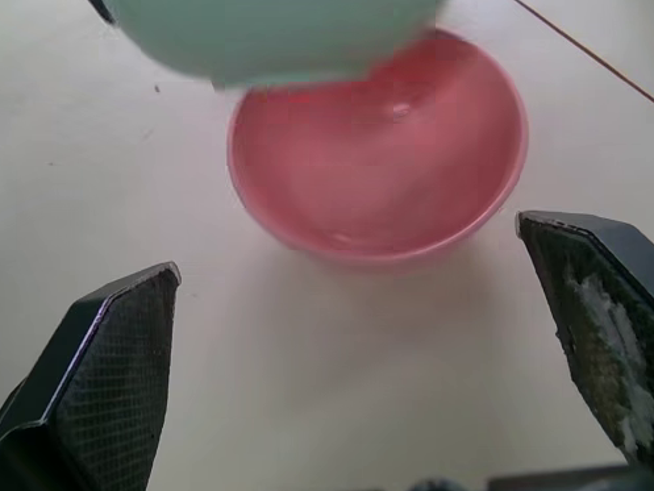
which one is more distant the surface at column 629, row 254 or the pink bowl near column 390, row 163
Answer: The pink bowl near column 390, row 163.
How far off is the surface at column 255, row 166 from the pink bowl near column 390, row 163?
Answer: 69mm.
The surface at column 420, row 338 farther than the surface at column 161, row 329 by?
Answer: 128mm.
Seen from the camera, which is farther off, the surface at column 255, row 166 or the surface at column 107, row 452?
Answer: The surface at column 255, row 166.
